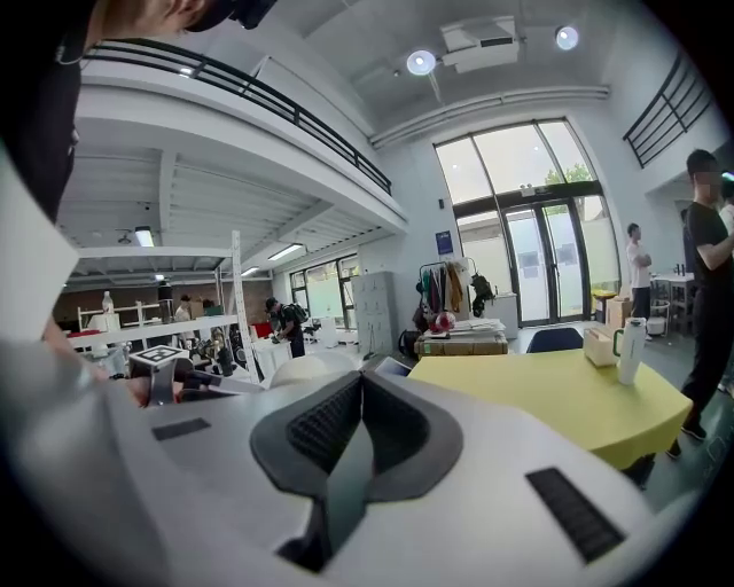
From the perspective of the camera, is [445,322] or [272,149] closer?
[272,149]

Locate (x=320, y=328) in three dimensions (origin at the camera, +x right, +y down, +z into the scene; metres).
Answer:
(-1.308, 1.170, 4.966)

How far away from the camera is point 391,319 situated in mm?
3711

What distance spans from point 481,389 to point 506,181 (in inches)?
164.21

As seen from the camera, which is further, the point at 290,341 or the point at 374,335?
the point at 374,335

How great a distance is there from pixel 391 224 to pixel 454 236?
4.308ft

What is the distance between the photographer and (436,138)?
3144 mm

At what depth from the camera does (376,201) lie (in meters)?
2.665

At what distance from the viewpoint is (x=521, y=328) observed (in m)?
2.747

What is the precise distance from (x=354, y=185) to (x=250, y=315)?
19.298ft

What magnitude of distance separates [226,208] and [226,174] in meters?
0.726

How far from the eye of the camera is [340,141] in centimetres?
237.2

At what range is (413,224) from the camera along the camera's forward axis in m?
3.624

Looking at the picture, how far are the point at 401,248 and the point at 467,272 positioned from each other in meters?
1.536

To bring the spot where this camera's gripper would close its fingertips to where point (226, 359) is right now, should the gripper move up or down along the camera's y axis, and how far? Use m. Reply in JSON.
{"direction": "down", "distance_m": 0.441}

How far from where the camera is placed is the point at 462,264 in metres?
2.877

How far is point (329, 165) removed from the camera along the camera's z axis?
1782 mm

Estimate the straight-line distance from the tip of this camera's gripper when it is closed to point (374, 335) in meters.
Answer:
3.859

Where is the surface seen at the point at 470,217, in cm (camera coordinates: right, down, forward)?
(226.5, -153.6, 320.9)

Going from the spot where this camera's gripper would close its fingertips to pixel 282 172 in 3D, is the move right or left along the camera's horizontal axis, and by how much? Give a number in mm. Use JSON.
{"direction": "left", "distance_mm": 762}

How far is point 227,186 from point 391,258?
11.003 feet

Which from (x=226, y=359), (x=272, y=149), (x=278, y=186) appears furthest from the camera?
(x=278, y=186)

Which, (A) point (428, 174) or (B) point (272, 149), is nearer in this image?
(B) point (272, 149)

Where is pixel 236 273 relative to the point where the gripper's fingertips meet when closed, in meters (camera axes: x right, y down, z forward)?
(-0.822, -0.154, 0.866)

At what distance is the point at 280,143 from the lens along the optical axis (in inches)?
48.40

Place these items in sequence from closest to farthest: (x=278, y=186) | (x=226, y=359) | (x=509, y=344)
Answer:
(x=226, y=359)
(x=278, y=186)
(x=509, y=344)

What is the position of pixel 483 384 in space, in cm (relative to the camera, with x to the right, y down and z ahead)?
(52.1, 42.0, 61.6)
